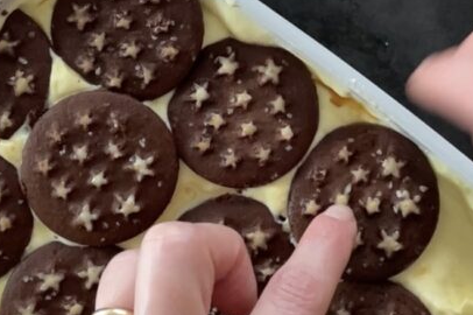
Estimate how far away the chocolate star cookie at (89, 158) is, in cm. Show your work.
Opposite edges: (19, 167), (179, 167)
True size ~ 5.2 cm
Size in pixels = 179 - 19 = 160 px
Focal length ~ 1130 px
Distance from the camera = focal length * true size / size in pixels = 1130 * 5.2 / 160 = 36.7 cm
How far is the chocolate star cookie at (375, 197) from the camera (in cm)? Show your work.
Opposite edges: (362, 122), (362, 280)
True size ~ 5.1 cm
Size in pixels = 280 - 122 = 158 px
Distance from the camera = focal length * true size / size in pixels = 1130 * 5.1 / 158 = 36.5 cm
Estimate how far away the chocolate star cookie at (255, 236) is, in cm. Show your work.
Opposite edges: (185, 211), (266, 285)
True size ~ 3.6 cm
Size in pixels = sqrt((266 - 185)**2 + (285 - 211)**2) = 110 px
Distance from the camera = focal length * true size / size in pixels = 1130 * 3.6 / 110 = 37.0 cm
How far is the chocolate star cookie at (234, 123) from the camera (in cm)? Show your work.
Opposite edges: (167, 113), (318, 113)
True size ~ 4.9 cm
Size in pixels = 318 - 167 = 151 px
Distance from the camera = focal length * true size / size in pixels = 1130 * 4.9 / 151 = 36.7 cm
